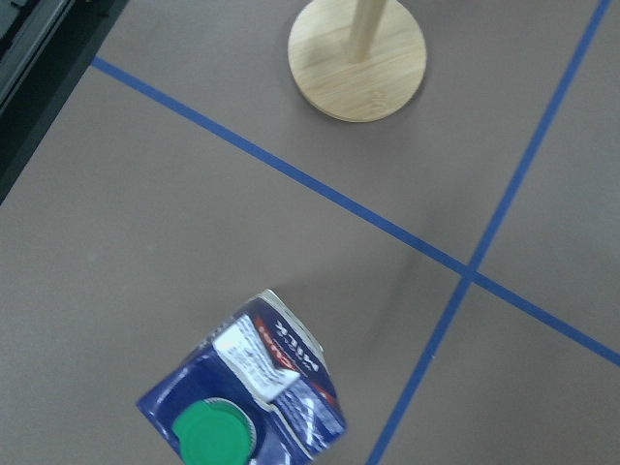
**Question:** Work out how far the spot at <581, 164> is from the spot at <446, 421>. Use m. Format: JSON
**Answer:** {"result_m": 0.26}

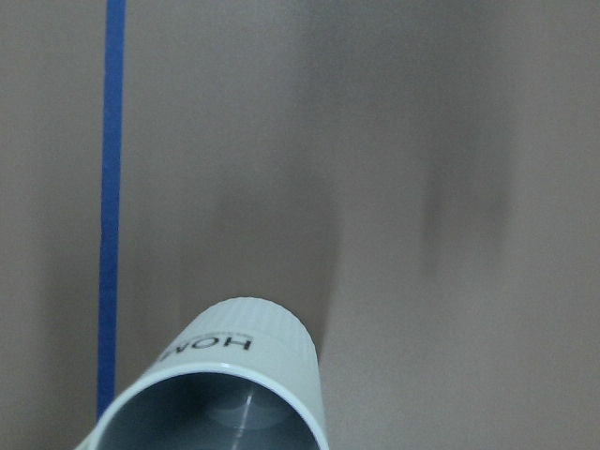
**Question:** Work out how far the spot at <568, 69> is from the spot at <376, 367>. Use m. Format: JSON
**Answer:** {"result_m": 0.19}

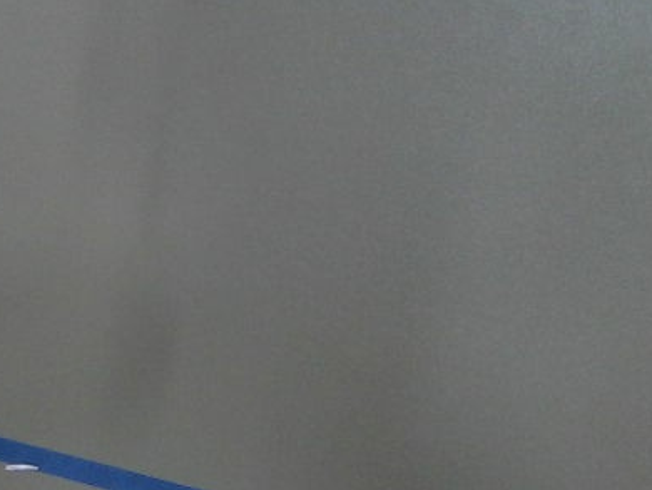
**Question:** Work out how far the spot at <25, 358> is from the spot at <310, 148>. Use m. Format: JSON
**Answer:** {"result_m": 0.15}

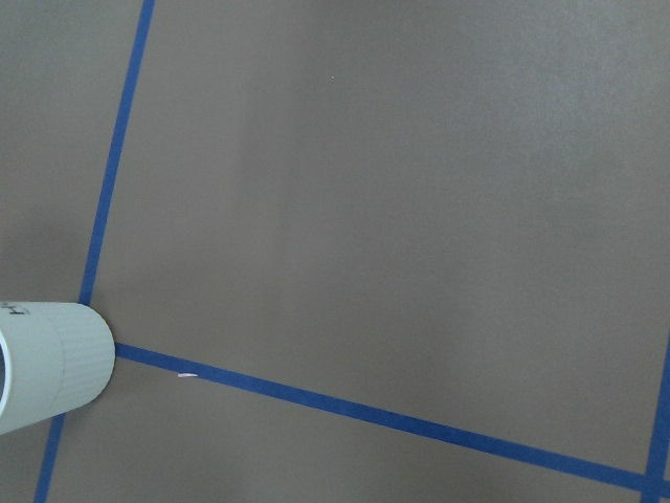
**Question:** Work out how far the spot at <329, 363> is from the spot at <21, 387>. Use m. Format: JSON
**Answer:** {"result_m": 0.18}

